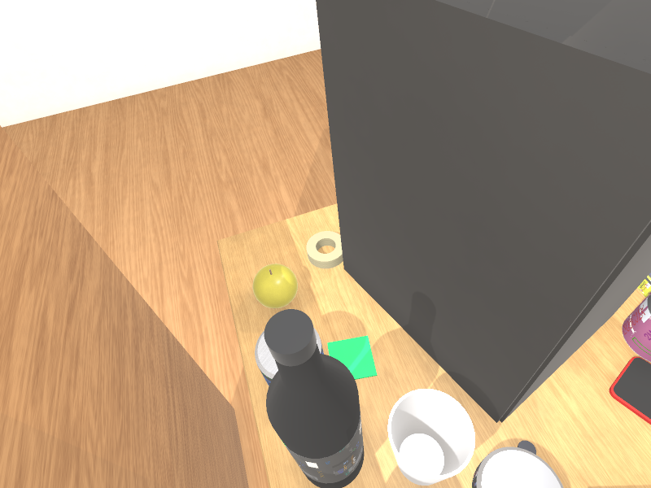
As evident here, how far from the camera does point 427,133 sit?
316mm

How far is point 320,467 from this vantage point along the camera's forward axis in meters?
0.362

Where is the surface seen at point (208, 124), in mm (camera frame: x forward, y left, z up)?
(2278, 651, 664)

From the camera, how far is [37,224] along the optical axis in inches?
19.19

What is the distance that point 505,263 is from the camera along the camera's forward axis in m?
0.319

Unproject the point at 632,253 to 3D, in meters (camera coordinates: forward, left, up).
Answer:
(0.233, -0.175, -0.005)

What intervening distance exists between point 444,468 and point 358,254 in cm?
27.0

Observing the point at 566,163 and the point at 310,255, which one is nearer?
the point at 566,163

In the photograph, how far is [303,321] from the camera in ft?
0.814

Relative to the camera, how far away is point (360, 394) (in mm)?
515

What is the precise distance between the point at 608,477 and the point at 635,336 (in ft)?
0.560

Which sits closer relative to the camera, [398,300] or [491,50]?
[491,50]

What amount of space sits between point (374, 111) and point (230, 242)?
415 mm

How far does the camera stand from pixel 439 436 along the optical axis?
1.501 feet

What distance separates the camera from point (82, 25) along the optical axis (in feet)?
7.319

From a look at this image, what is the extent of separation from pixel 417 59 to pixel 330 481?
397mm

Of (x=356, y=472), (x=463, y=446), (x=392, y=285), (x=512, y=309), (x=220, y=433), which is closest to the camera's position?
(x=512, y=309)
